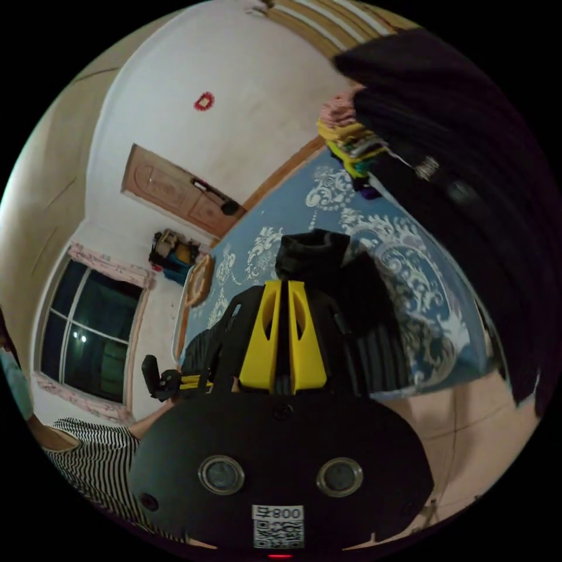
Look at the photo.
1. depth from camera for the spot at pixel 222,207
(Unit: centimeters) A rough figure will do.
258 centimeters
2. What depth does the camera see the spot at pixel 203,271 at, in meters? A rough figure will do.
1.24 meters
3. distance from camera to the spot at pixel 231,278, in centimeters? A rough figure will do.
93 centimeters
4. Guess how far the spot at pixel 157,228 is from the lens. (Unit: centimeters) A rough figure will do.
272 centimeters
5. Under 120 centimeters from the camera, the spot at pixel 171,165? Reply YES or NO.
NO
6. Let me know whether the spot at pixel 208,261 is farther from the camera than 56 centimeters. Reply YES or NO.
YES
